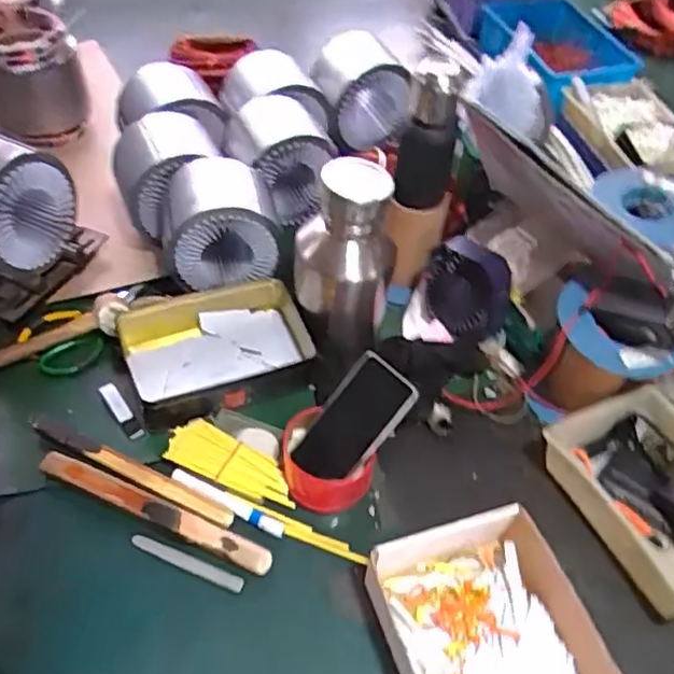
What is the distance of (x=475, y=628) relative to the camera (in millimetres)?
617

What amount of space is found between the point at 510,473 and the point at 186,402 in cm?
39.4

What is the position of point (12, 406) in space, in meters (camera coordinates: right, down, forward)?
(-0.392, 0.089, 0.766)

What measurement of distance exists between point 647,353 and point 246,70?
2.591 ft

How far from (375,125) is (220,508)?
2.370 ft

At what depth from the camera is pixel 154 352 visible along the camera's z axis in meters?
0.810

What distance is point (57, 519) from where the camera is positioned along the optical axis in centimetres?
68.4

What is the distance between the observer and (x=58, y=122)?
43.79 inches

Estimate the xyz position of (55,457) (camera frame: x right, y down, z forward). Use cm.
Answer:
(-31.5, 13.9, 70.1)

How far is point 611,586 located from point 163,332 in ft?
2.025

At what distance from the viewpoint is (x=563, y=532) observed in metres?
0.725

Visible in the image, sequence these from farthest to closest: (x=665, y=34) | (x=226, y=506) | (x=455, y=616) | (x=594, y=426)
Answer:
(x=665, y=34), (x=594, y=426), (x=226, y=506), (x=455, y=616)

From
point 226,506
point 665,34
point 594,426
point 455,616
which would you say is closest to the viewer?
point 455,616

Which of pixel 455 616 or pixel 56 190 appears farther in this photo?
pixel 56 190

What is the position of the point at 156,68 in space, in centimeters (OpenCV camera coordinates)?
(-28.0, -40.4, 105.3)

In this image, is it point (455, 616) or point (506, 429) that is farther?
point (506, 429)

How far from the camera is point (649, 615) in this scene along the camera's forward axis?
2.147 feet

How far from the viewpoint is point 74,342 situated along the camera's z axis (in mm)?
833

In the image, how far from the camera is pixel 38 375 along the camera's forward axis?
811 mm

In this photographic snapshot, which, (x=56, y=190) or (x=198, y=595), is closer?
(x=198, y=595)

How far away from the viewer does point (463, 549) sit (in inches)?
27.38

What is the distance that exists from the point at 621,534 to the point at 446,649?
0.241m

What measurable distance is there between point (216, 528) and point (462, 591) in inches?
10.67
